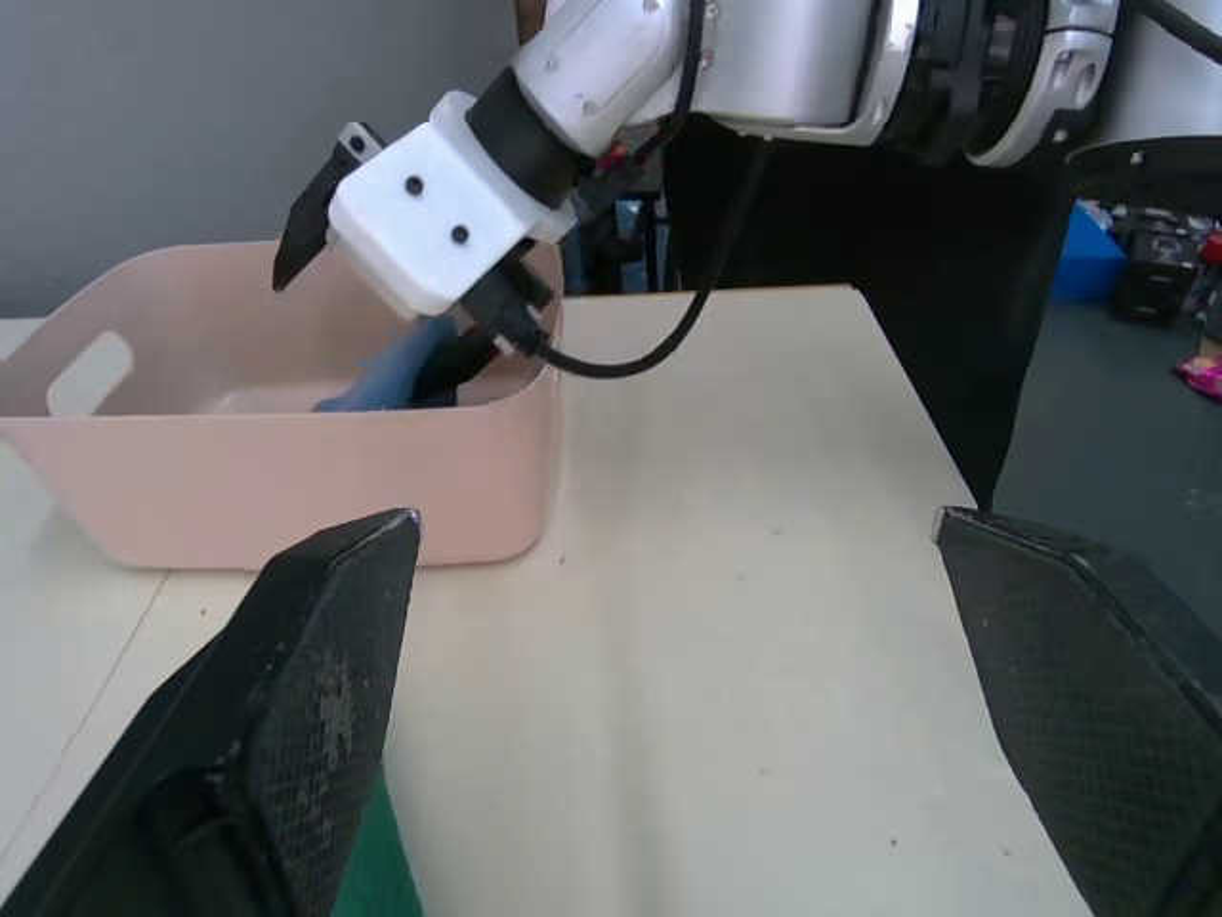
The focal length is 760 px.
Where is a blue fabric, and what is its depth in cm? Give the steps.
Position in the image: (388, 383)
Endpoints: (379, 356), (411, 395)
Span in pixels = sqrt((411 - 379)^2 + (395 - 356)^2) = 50 px
Real span: about 2.4 cm
Depth = focal length * real span / span in pixels = 760 * 2.4 / 50 = 36.5 cm
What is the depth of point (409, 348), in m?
0.358
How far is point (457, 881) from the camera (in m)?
0.240
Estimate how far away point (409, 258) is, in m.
0.212
